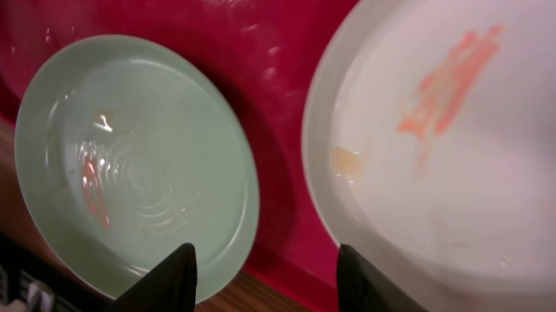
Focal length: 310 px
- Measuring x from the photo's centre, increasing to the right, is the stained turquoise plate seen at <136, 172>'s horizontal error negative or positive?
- Negative
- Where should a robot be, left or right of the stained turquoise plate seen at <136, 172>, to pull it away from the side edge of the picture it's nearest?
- Right
